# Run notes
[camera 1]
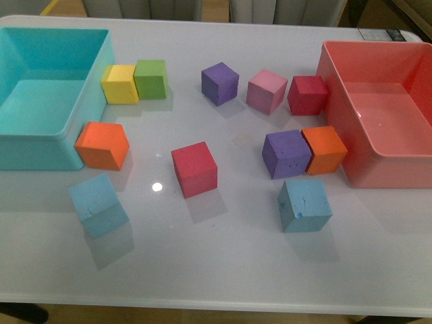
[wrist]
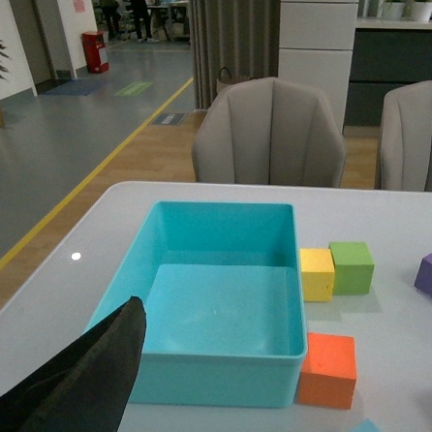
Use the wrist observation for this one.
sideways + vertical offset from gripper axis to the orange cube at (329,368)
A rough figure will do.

Right 6 centimetres, down 27 centimetres.

